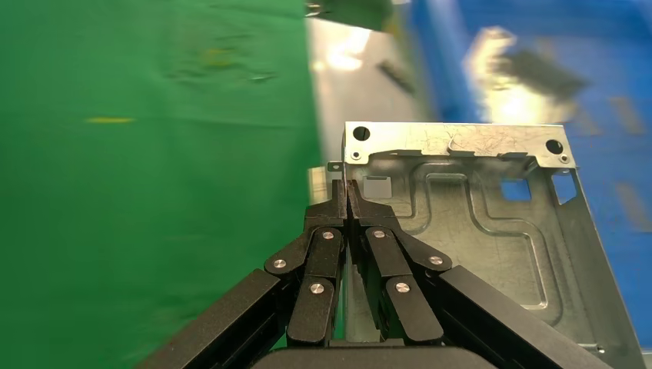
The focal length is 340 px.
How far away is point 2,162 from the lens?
40.3 centimetres

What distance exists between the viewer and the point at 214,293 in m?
0.413

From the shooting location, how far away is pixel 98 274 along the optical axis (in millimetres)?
387

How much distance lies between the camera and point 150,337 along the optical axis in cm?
37.3
